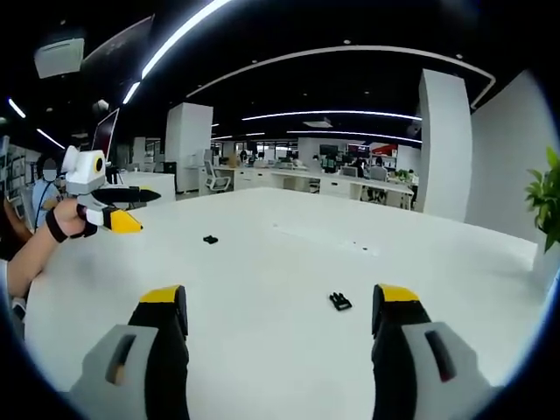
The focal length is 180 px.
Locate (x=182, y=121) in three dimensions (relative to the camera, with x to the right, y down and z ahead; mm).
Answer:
(-2417, -2205, 3755)

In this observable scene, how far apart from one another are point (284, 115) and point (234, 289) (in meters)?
5.090

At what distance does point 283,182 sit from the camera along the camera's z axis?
2.915 meters

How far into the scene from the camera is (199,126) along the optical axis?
4179 mm

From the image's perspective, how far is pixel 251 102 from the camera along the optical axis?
4324 millimetres

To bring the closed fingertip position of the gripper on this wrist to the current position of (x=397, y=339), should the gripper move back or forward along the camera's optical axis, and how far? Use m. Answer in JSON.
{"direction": "back", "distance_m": 0.077}

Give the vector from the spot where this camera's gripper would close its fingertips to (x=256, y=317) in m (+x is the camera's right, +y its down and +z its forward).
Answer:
(-0.036, 0.065, 0.052)

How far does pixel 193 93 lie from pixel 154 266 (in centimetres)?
455.8

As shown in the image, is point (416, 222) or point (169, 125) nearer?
point (416, 222)

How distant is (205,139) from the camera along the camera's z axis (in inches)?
172.61

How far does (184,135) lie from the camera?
152.98 inches

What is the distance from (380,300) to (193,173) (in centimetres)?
480.8

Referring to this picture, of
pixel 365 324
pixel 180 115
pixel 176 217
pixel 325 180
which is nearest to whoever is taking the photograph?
pixel 365 324

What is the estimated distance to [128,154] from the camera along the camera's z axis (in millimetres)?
3987

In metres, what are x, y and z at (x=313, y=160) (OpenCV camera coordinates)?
(0.903, -1.287, 4.669)

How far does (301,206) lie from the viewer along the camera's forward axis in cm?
76.4

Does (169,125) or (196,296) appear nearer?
(196,296)

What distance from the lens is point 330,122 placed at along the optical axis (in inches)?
182.19

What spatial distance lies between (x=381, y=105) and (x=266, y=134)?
3.074 meters

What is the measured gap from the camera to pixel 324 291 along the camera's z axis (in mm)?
233

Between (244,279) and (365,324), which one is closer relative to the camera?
(365,324)

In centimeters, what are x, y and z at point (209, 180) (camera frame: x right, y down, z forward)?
(-132.6, -54.8, 330.1)

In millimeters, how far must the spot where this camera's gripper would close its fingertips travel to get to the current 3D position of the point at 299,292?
120

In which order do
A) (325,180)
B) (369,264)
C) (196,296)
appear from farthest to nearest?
(325,180), (369,264), (196,296)

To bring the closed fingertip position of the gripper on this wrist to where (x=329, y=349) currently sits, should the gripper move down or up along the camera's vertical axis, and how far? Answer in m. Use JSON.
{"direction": "down", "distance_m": 0.081}

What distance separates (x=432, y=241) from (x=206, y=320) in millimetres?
627

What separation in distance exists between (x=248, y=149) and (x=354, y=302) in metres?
5.062
